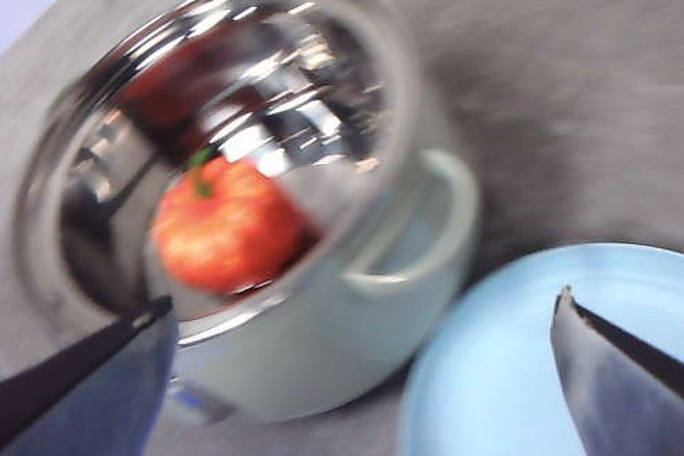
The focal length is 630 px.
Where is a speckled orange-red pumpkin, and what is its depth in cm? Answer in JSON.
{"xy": [226, 223], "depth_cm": 33.4}
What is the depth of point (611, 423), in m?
0.104
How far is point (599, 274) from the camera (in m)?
0.340
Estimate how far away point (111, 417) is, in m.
0.098
